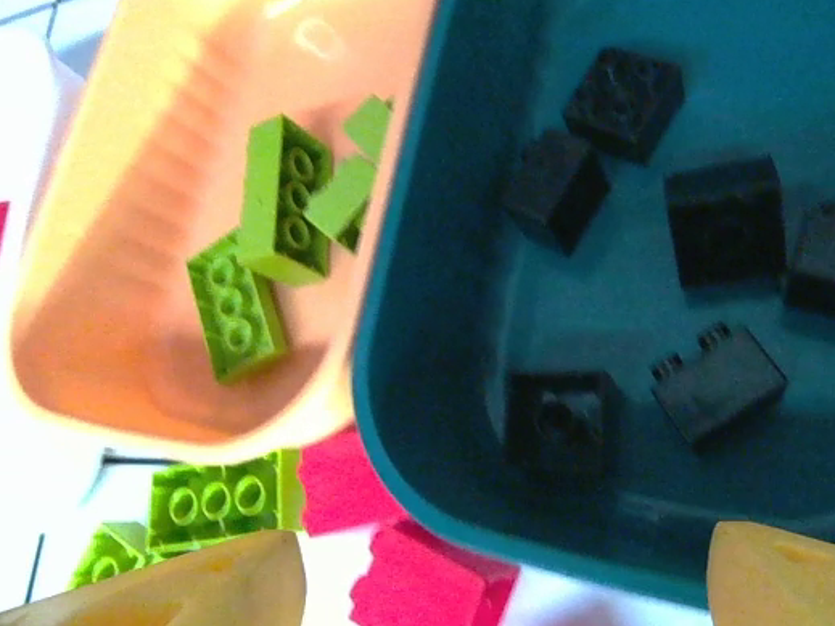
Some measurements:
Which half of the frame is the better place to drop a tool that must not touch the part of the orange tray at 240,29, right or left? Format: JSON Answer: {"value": "right"}
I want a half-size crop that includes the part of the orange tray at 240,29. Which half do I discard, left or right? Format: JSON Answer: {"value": "right"}
